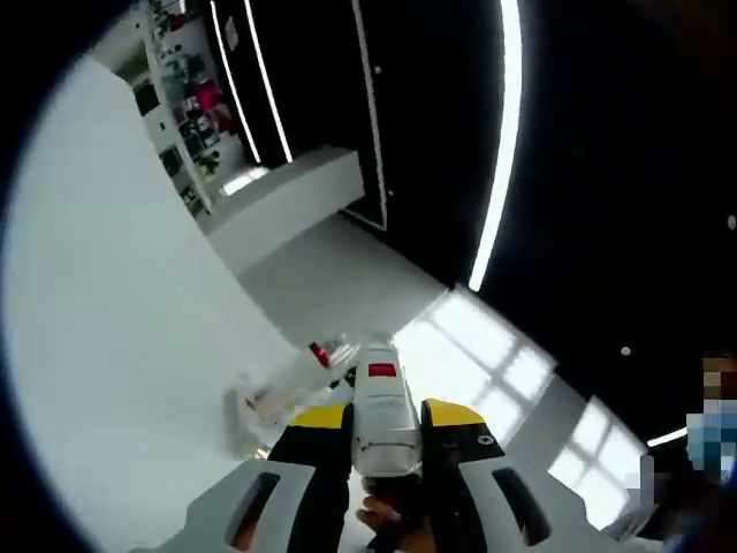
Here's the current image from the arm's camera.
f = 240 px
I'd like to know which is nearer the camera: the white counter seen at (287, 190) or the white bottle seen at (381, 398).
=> It's the white bottle.
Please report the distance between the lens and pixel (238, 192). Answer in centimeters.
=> 249.1 cm.
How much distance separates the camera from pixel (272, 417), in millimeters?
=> Roughly 281 mm.
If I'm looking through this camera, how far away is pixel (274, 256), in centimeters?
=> Pixel (274, 256) sits about 371.1 cm away.
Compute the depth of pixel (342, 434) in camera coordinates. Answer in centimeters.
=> The camera is 7.9 cm from pixel (342, 434).
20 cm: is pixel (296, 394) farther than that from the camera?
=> yes
